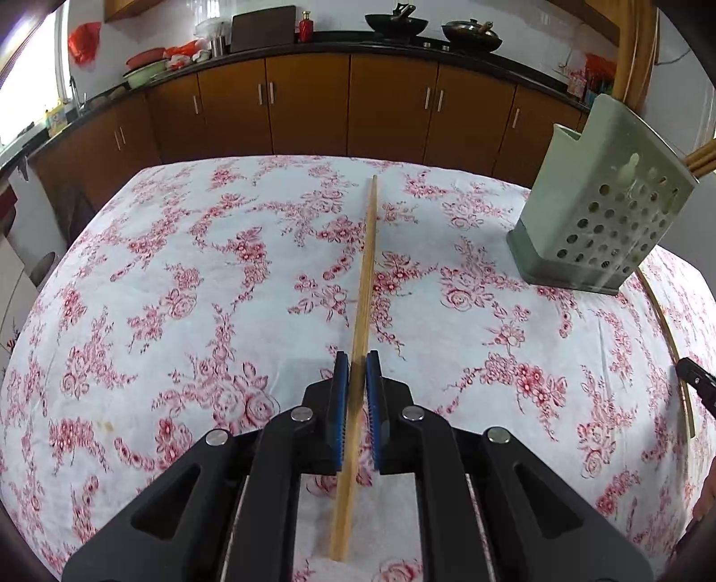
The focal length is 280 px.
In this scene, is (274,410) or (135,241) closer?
(274,410)

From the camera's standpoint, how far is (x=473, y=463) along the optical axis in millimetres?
66

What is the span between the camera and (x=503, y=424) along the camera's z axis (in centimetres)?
11.0

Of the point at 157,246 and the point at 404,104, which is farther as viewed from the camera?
the point at 404,104

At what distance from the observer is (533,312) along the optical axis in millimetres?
155

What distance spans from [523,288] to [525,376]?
6.8 cm

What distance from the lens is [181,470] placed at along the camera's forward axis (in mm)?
48

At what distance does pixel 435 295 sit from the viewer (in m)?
0.159

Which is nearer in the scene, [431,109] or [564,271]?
[564,271]

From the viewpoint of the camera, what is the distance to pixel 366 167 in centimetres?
24.7

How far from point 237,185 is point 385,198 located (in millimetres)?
136

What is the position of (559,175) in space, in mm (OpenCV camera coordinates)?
(127, -72, 128)

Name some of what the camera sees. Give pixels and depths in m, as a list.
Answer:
- chopstick (365,278): 0.161 m
- floral cloth (201,278): 0.158 m

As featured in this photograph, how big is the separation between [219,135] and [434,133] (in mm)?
1066

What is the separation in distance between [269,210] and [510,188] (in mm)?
246

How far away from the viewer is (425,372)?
129 mm

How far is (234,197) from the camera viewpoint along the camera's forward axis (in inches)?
8.43

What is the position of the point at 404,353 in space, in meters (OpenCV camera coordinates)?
(0.024, 0.032, 0.135)
